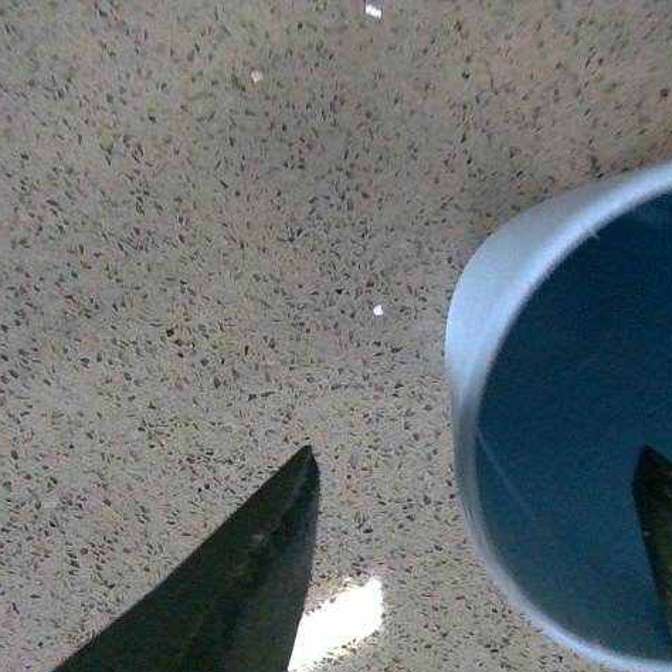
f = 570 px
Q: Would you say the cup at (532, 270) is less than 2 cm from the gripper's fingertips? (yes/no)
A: No.
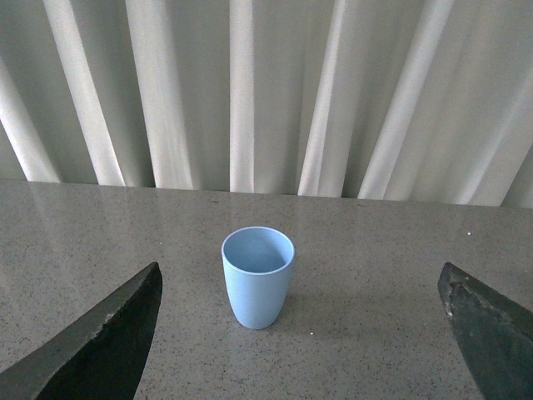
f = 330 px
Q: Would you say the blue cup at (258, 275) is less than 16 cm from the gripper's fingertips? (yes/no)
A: No.
